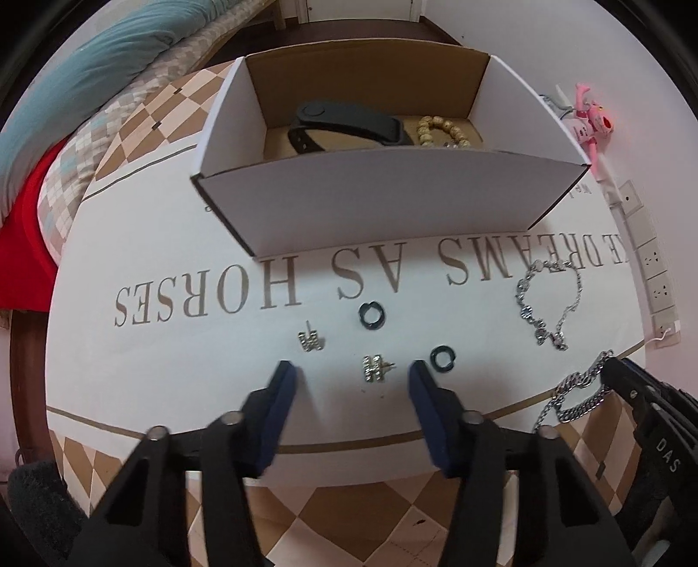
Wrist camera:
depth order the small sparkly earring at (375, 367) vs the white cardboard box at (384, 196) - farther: The small sparkly earring.
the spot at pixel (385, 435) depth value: 11.9 centimeters.
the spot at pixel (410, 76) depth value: 14.2 centimeters.
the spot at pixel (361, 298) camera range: 13.8 centimeters.
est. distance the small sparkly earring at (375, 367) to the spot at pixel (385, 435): 3.5 centimeters.
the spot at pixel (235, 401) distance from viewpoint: 12.4 centimeters.
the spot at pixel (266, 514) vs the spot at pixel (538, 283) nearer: The spot at pixel (266, 514).
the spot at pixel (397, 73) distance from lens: 14.0 centimeters.
